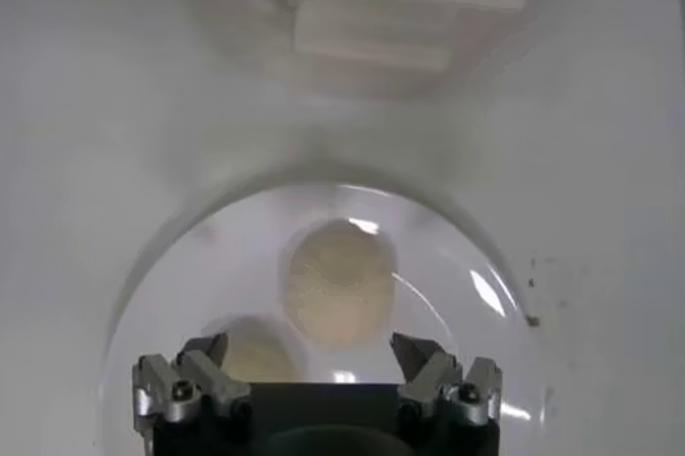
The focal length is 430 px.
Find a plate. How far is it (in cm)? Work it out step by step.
Location: (210, 287)
Opposite edges: (115, 331), (529, 331)
Apparent span = 529 - 115 = 414 px
Actual span ≈ 30.4 cm
Distance = focal length × actual span / apparent span = 430 × 30.4 / 414 = 31.6 cm
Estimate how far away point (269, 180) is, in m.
0.338
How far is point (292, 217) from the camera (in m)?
0.315
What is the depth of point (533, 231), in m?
0.349
